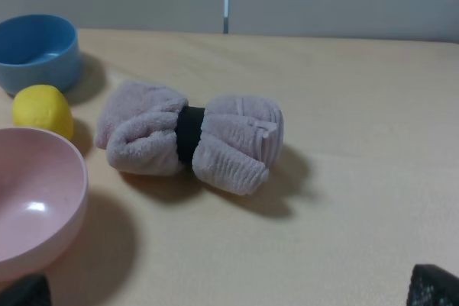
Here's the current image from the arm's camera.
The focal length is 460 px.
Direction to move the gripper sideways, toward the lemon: left.
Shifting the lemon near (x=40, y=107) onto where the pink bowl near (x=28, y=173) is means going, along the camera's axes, 0 cm left, 7 cm down and 2 cm back.
